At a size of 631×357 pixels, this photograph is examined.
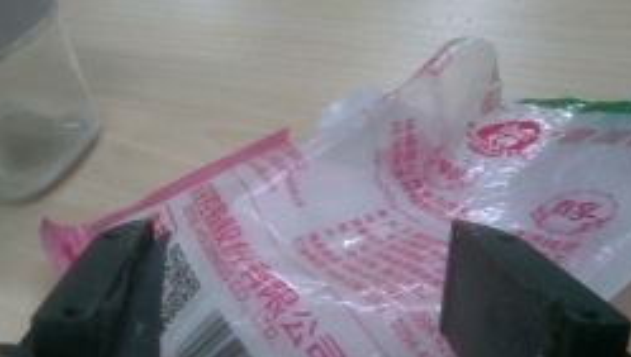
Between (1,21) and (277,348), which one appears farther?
(1,21)

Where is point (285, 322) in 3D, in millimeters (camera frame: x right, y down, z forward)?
(-7, 33, 124)

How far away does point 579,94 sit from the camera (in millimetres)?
282

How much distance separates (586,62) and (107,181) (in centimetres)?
24.7

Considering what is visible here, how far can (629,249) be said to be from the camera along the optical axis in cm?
14.0

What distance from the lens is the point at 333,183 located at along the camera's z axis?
0.527 ft

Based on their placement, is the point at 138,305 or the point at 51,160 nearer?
the point at 138,305

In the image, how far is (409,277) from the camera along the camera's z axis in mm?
135

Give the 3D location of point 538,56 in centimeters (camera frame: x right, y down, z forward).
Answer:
(11.6, -6.3, 31.0)

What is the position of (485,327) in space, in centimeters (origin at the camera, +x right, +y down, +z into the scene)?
(2.6, 2.3, 8.6)

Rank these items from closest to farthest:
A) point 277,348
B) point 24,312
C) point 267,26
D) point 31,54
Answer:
point 277,348 → point 24,312 → point 31,54 → point 267,26

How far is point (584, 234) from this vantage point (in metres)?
0.149

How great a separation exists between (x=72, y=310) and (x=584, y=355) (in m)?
0.064

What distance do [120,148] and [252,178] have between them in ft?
0.439

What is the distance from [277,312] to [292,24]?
26.2cm

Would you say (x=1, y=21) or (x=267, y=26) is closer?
(x=1, y=21)

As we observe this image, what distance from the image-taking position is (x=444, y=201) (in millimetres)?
174

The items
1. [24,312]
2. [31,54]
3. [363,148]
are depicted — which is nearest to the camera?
[363,148]

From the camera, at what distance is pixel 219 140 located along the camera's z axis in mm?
266

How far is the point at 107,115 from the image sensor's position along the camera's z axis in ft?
0.941

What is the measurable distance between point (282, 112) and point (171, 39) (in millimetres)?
116

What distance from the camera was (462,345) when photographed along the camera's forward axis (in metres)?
0.094

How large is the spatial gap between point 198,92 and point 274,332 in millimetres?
202
